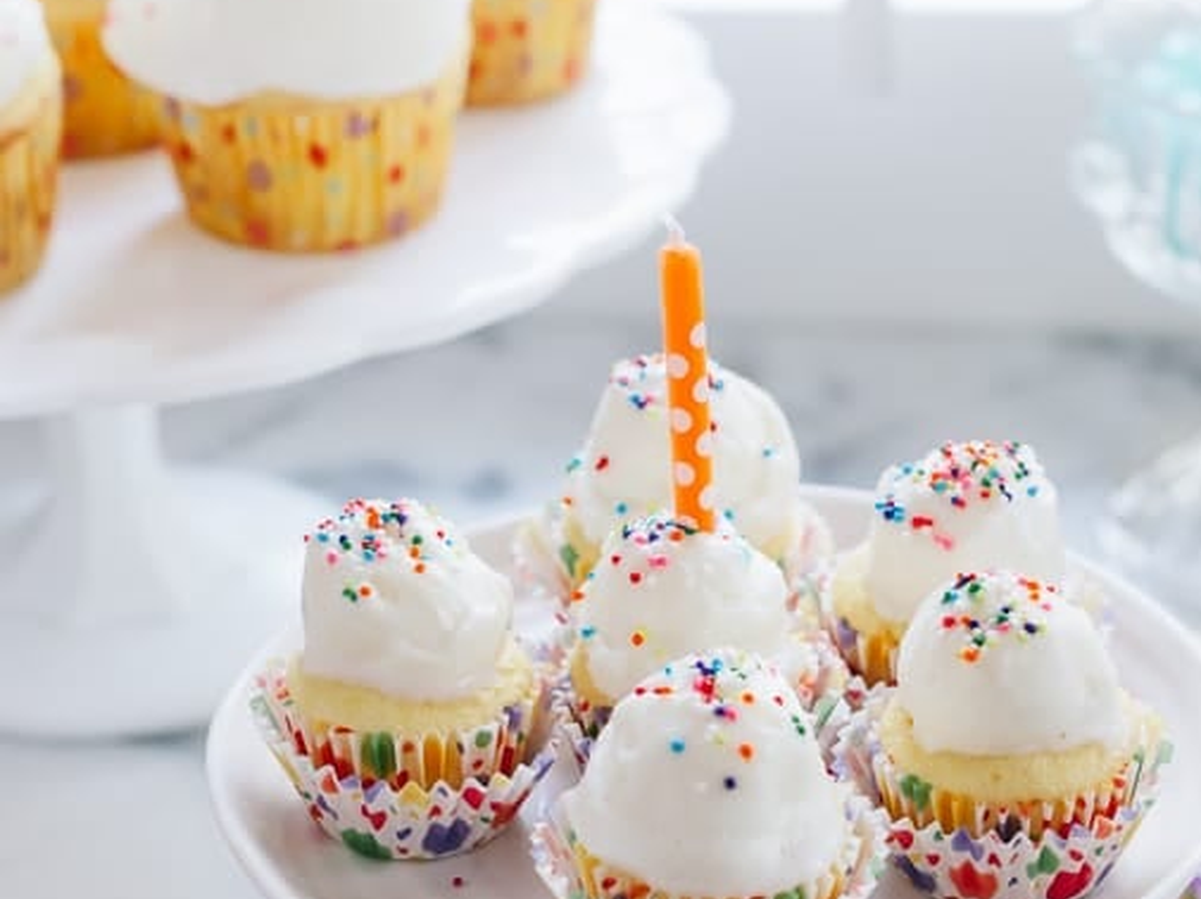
Query: Which is farther away in this picture, pixel 1076,419 or the cupcake near 303,41?
Result: pixel 1076,419
Query: what depth is the orange birthday candle near 688,381 at
(in cm)
Result: 75.2
Query: What is the distance between the camera and pixel 1047,690 (cm)?
Result: 75.4
Query: Tell me how far into the scene pixel 833,662 sits, measured from the camera. (in cm)
Result: 79.4
Query: Let me know the depth of pixel 545,538. (in cm)
Result: 82.9
Query: The orange birthday candle near 688,381 is how far from the cupcake near 303,41 (cm)?
Result: 20.0
Query: How far is pixel 833,662 located from pixel 1047,690 (cm)?
Result: 5.3
